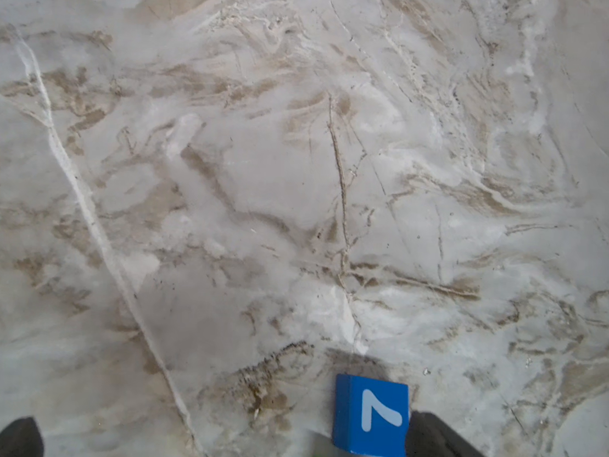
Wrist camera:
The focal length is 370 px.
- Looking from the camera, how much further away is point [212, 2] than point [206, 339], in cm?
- approximately 5.9 cm
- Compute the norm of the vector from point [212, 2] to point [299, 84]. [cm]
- approximately 7.5 cm
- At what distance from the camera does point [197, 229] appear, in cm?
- approximately 18.4 cm
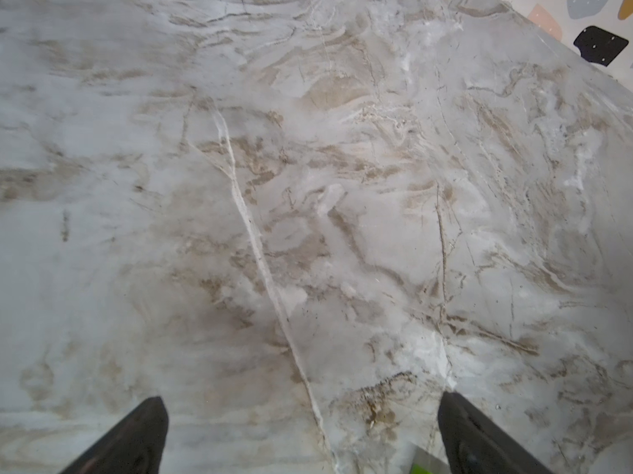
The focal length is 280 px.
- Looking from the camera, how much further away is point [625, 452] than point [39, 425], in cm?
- approximately 8.4 cm
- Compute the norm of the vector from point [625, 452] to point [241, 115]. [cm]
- approximately 36.1 cm
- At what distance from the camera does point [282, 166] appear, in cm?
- approximately 20.6 cm
